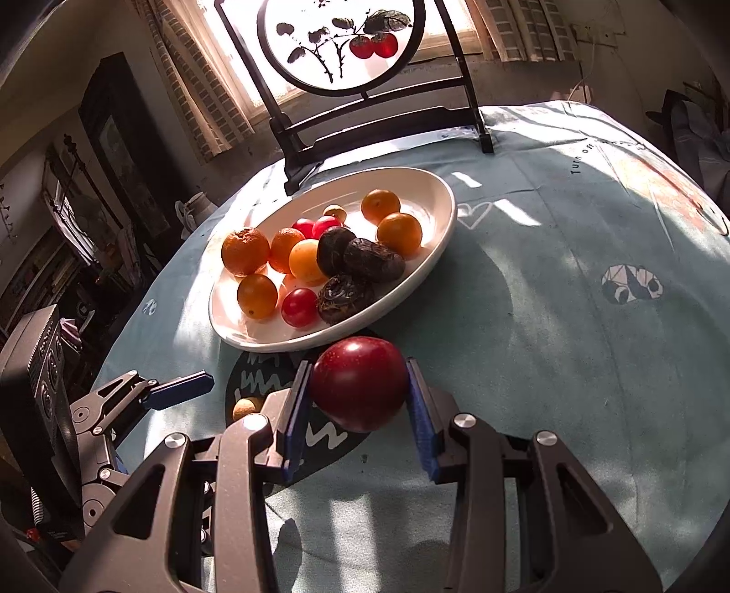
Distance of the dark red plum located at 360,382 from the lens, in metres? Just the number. 0.098
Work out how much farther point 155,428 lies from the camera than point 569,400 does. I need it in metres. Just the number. 0.095
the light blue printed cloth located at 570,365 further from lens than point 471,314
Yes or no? No.
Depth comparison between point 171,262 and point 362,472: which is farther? point 171,262
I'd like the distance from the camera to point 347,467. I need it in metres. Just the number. 0.138
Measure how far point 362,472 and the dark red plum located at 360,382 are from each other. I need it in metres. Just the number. 0.074
